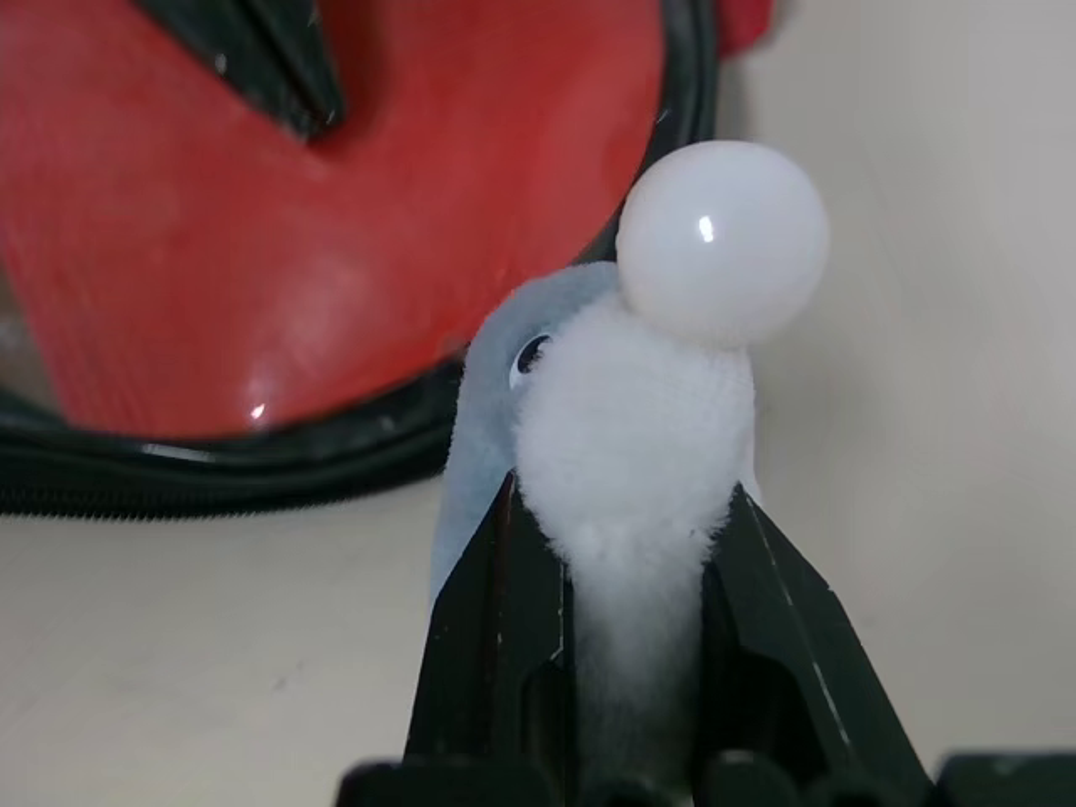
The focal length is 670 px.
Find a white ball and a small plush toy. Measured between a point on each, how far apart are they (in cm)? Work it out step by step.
White ball: at (723, 239), depth ≈ 6.4 cm
Small plush toy: at (607, 387), depth ≈ 6.9 cm
Difference in the image plane ≈ 1.8 cm
Depth difference = 6.9 - 6.4 = 0.5 cm
Total distance = √(difference in the image plane² + depth difference²) = √(1.8² + 0.5²) = 1.9 cm
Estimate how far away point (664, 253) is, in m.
0.07
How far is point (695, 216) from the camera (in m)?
0.06
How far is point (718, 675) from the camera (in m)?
0.06
